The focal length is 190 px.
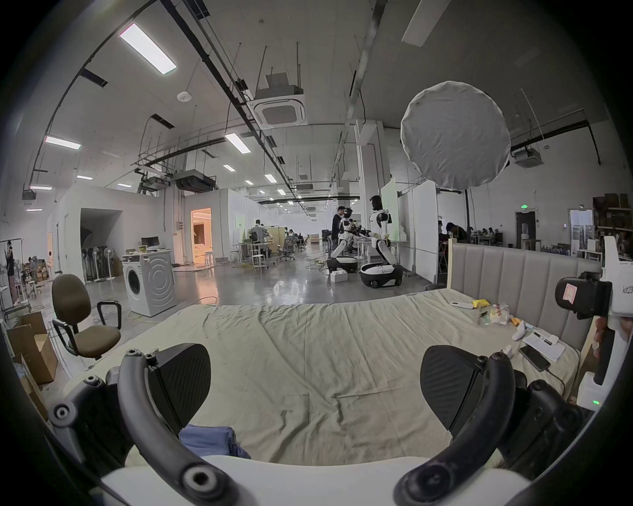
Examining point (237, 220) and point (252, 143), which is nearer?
point (252, 143)

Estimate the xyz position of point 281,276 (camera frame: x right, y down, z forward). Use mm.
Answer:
(-851, 551, 4413)

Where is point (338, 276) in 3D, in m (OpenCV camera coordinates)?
(0.423, 0.431, 3.579)

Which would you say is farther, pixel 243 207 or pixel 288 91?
pixel 243 207

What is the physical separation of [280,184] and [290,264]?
13.151 feet

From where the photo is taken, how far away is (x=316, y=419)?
13.46 inches

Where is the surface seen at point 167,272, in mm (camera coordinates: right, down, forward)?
(-2097, 260, 2100)

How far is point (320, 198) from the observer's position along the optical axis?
7.754m

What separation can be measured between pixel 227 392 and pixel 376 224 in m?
3.000

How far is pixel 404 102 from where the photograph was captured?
410.6 centimetres

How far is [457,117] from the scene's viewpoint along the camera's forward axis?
765 millimetres

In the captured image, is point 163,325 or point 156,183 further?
point 156,183

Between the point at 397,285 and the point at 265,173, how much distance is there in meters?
6.591

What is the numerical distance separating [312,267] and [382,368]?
4.703 metres

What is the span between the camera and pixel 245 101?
2.516 metres

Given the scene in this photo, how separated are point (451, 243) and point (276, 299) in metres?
2.522

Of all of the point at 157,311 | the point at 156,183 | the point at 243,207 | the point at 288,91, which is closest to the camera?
the point at 157,311

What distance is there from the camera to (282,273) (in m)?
4.732

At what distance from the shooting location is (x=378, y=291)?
281.7cm

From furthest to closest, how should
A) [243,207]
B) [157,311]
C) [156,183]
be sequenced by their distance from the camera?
1. [243,207]
2. [156,183]
3. [157,311]

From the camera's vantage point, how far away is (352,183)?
7.723 m

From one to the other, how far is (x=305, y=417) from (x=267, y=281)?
3787mm

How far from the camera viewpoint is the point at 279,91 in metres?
2.379
